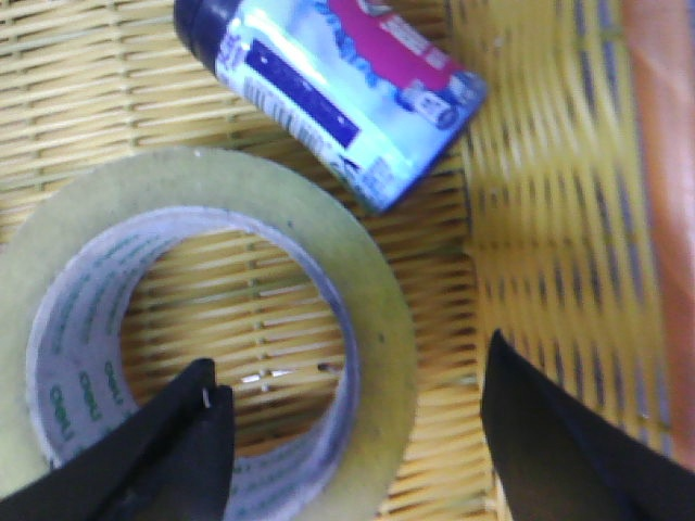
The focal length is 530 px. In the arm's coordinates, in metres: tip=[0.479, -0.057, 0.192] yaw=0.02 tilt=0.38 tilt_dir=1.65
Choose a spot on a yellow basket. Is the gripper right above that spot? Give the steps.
Yellow basket: pixel (548, 232)
Spot straight below the gripper: (359, 378)
Error right in the picture: about 0.054 m
Error up in the picture: about 0.035 m
Picture right, in the arm's axes = (cos(yaw), sin(yaw)) = (cos(0.02), sin(0.02)) = (1.000, 0.020)
Picture up, in the arm's axes = (-sin(yaw), cos(yaw)) = (-0.020, 1.000)
Move = error right * picture right + error up * picture up = 0.054 * (1.000, 0.020) + 0.035 * (-0.020, 1.000) = (0.053, 0.036) m
Goal = tip + move = (0.479, -0.057) + (0.053, 0.036) = (0.532, -0.021) m
Distance to move = sqrt(0.053^2 + 0.036^2) = 0.064 m
Lined up (within 0.02 m)? 0.064 >= 0.02, so no
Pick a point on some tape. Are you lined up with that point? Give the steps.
Tape: pixel (73, 265)
Spot straight below the gripper: (359, 378)
Error right in the picture: about -0.069 m
Error up in the picture: about 0.029 m
Picture right, in the arm's axes = (cos(yaw), sin(yaw)) = (cos(0.02), sin(0.02)) = (1.000, 0.020)
Picture up, in the arm's axes = (-sin(yaw), cos(yaw)) = (-0.020, 1.000)
Move = error right * picture right + error up * picture up = -0.069 * (1.000, 0.020) + 0.029 * (-0.020, 1.000) = (-0.070, 0.028) m
Goal = tip + move = (0.479, -0.057) + (-0.070, 0.028) = (0.409, -0.029) m
Distance to move = sqrt((-0.070)^2 + 0.028^2) = 0.075 m
Lined up (within 0.02 m)? 0.075 >= 0.02, so no
